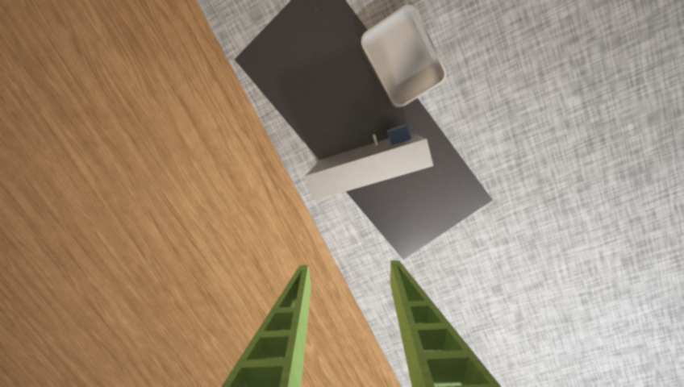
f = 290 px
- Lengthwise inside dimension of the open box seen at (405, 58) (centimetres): 12.9
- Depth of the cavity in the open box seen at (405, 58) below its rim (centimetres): 3.0
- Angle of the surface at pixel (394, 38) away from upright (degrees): 90
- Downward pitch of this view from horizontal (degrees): 73
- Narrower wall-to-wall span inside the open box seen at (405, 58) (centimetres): 9.4
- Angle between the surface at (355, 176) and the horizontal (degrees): 0
